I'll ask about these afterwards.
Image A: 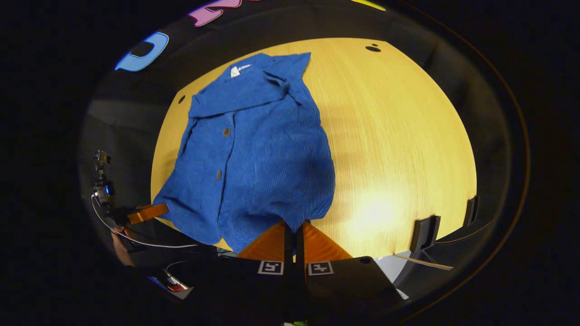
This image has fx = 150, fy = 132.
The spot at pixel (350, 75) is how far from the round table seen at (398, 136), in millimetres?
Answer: 198
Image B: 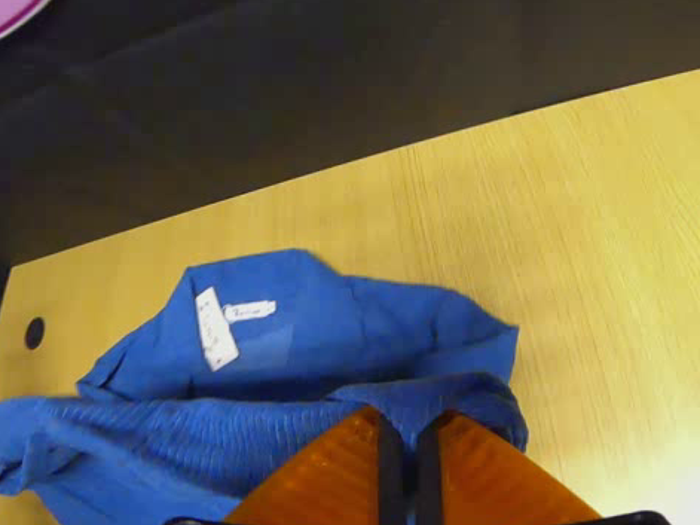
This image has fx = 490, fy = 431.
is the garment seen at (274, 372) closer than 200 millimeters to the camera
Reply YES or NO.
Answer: NO.
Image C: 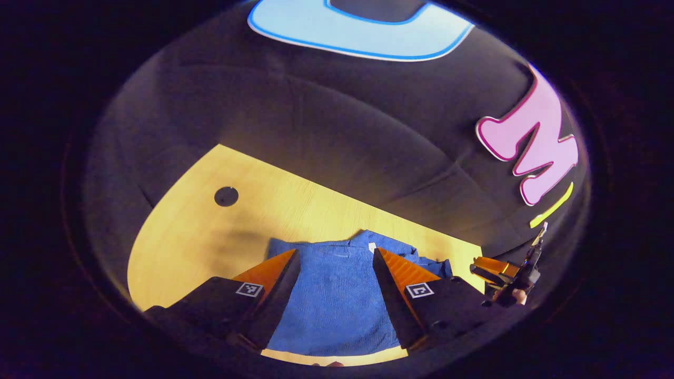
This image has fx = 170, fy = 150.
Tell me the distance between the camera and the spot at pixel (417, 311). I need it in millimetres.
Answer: 50
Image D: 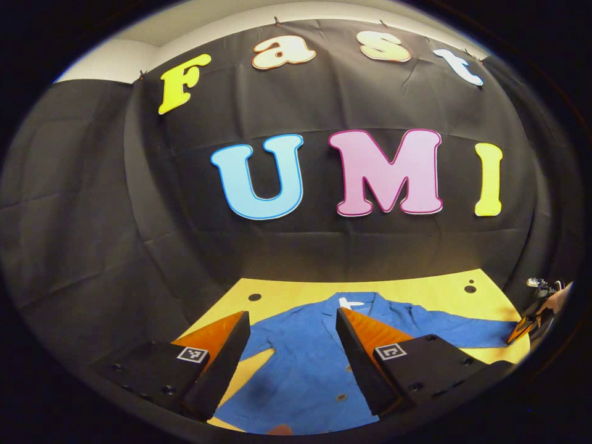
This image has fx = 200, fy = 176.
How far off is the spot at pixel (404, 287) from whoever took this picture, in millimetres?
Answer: 635
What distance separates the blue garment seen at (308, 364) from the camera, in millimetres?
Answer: 363
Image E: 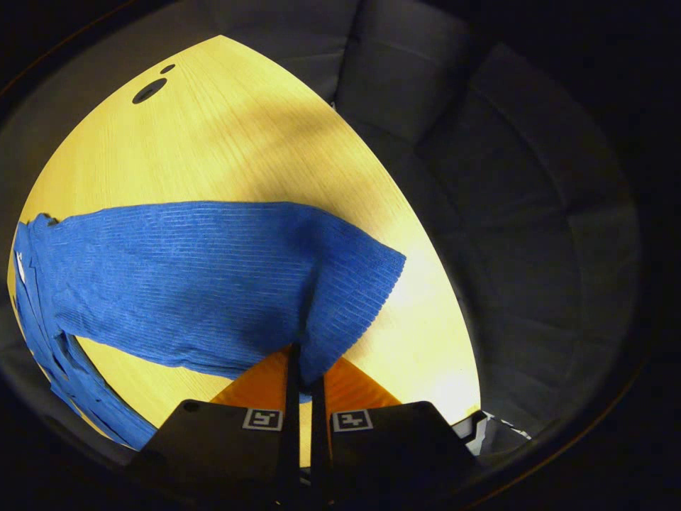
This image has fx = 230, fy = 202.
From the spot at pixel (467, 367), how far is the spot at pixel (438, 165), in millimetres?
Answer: 574
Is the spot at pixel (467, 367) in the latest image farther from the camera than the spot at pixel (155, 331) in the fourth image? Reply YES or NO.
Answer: NO.
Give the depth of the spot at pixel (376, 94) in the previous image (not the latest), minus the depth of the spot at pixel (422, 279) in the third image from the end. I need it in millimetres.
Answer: 371
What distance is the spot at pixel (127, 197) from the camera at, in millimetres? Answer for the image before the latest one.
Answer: 599
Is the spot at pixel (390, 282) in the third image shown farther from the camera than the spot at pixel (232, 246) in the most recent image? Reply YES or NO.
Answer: NO.
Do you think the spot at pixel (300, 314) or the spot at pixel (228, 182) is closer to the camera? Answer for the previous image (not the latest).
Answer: spot at pixel (300, 314)
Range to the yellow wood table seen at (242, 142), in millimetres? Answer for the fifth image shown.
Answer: 134
